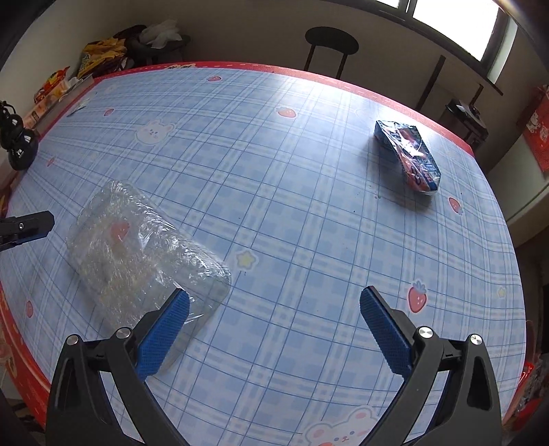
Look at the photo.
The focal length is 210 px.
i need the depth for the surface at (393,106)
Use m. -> About 0.304 meters from the camera.
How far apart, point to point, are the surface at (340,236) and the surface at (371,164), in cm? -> I'd say 10.9 centimeters.
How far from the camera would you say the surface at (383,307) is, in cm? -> Roughly 8.5 centimeters.
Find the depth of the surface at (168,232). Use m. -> Depth: 0.160 meters.
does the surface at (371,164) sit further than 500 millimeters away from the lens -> No.
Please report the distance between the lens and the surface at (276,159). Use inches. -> Around 8.5 inches.
